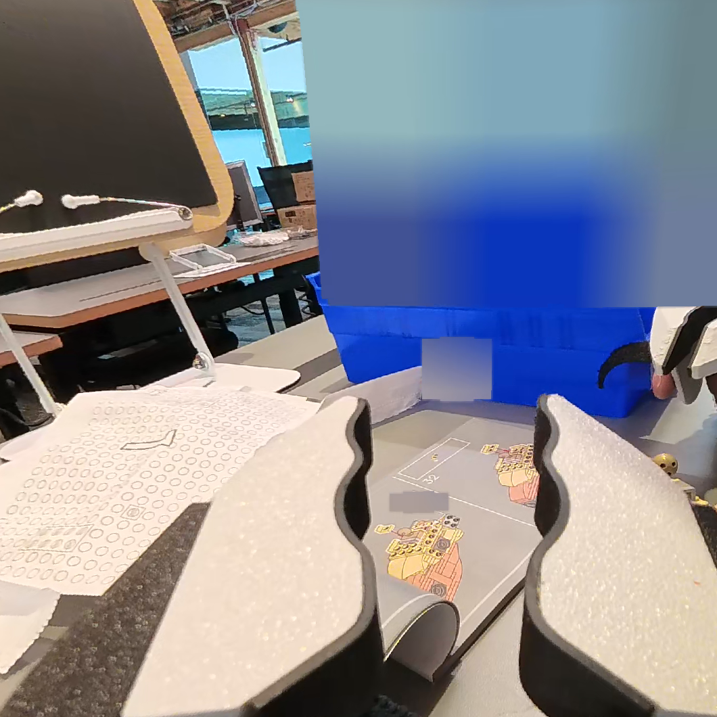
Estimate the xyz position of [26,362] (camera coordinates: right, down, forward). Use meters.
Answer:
(-0.266, 0.013, 0.517)

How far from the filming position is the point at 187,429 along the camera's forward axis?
0.378 metres

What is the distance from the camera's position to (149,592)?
0.254 feet

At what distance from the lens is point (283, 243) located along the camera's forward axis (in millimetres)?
2547

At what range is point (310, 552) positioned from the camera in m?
0.081

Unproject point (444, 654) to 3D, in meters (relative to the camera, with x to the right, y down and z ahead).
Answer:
(0.033, 0.114, 0.191)

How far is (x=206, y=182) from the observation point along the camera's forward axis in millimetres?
620

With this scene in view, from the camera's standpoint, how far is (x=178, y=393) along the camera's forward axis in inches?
17.95

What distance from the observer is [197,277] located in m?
1.926

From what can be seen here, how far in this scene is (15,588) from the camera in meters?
0.265

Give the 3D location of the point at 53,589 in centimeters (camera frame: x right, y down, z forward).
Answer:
(-14.3, 11.5, 27.9)

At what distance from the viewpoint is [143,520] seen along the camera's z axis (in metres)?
0.315
